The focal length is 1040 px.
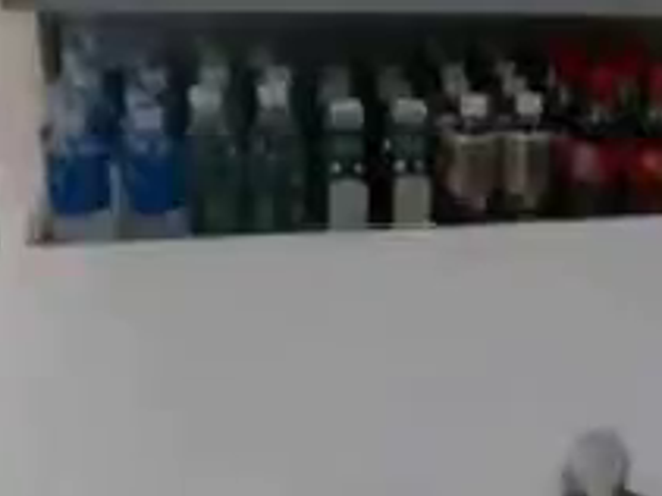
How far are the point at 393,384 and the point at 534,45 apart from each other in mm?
1091

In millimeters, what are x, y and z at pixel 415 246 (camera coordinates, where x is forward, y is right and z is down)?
(403, 34, -1)

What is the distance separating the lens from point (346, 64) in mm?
1327

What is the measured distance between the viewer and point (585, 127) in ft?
3.946

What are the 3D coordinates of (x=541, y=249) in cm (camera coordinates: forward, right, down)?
(39.8, 8.3, 0.0)

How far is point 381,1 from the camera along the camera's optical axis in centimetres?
111.0

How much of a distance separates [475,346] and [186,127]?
3.036 feet

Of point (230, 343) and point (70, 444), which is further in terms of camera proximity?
point (230, 343)

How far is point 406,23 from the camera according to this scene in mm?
1360

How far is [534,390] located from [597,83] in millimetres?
948

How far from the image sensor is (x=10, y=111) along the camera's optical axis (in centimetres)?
123.2

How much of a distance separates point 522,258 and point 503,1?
2.582ft

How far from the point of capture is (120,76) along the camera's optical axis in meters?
1.297

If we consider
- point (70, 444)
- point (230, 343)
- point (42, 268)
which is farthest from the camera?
point (42, 268)

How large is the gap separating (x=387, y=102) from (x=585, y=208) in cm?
26.9

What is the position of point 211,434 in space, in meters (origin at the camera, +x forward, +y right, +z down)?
(0.300, -0.031, 0.052)

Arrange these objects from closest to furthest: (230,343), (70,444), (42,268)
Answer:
(70,444) < (230,343) < (42,268)

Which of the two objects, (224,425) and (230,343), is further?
(230,343)

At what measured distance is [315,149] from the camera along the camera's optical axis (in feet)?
3.988

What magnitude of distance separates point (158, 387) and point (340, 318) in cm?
6.6

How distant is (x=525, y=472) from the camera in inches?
10.97

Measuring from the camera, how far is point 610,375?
1.045 ft
